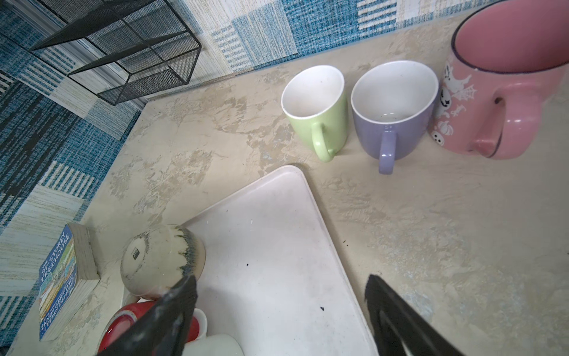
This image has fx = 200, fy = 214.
> Imagine wiping the image blank with a sideways stroke beginning at the right border. Does the book vanish ahead of the centre point?
A: no
B: yes
A
> If the pink mug seen at (508, 57) shifted slightly left in the frame, would the horizontal distance between the pink mug seen at (508, 57) and the green mug seen at (313, 99) shrink?
A: no
B: yes
B
> If a laser pointer held at the pink mug seen at (508, 57) put its dot on the green mug seen at (313, 99), in which direction across the image was it shining, left or right?
A: left
B: right
A
> Does reaching the pink mug seen at (508, 57) with the camera take a longer move than reaching the book?
A: no
B: yes
A
> Does a band rising from the image's bottom edge touch the lilac mug seen at (394, 93) before it touches the book?
A: yes
B: no
B
> Does reaching the lilac mug seen at (394, 93) with the camera take a longer move than reaching the book?
A: no
B: yes
A
